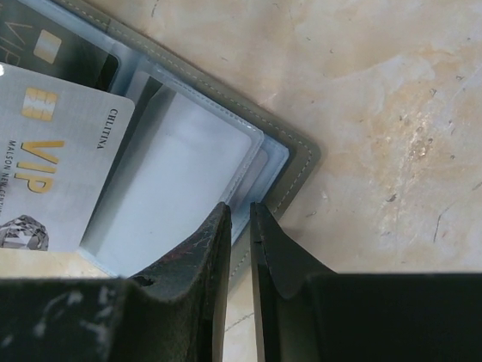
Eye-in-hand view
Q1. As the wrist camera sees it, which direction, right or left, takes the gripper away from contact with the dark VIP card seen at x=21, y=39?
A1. right

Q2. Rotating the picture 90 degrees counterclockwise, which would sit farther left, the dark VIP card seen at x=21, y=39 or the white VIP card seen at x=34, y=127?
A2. the dark VIP card

